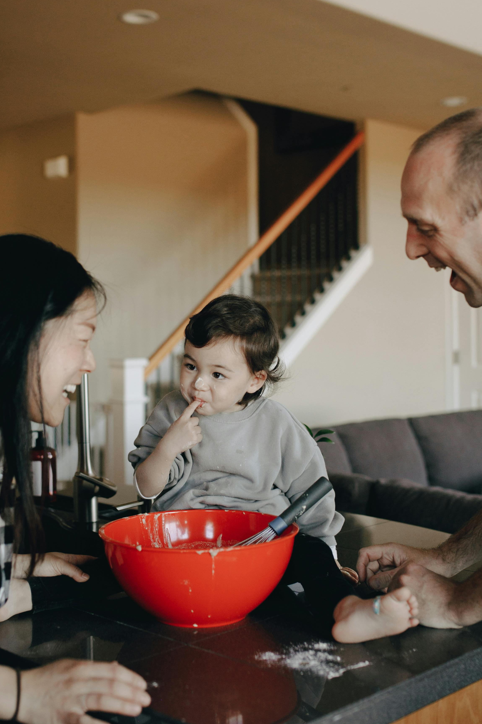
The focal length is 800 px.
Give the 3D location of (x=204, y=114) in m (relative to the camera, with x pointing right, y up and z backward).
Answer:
(-0.31, 2.10, -6.72)

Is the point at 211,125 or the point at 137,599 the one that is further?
the point at 211,125

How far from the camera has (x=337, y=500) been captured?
3.39 m

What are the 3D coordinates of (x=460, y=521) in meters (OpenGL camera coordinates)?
(0.74, -0.54, -2.77)

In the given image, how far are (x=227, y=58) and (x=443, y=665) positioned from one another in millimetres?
3810

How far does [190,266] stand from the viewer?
6.71 metres

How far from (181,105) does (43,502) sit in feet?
17.5

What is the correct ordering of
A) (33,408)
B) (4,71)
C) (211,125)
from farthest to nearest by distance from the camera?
(211,125) → (4,71) → (33,408)

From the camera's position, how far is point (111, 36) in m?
3.82

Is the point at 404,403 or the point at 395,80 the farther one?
the point at 404,403

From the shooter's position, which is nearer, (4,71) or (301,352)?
(4,71)

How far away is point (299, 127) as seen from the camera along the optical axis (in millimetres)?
7911

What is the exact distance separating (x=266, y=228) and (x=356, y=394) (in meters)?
2.74

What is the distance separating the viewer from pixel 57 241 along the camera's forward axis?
5819 mm

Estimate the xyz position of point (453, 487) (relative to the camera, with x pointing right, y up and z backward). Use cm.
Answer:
(128, -75, -490)

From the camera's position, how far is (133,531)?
129cm

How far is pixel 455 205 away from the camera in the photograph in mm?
1201

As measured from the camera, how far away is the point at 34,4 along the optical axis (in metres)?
3.35

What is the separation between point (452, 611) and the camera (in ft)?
3.78

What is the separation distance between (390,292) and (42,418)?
18.1 ft

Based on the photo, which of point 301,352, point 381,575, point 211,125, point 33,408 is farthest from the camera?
point 211,125

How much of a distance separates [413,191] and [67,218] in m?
4.91

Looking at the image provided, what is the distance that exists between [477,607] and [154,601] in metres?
0.45
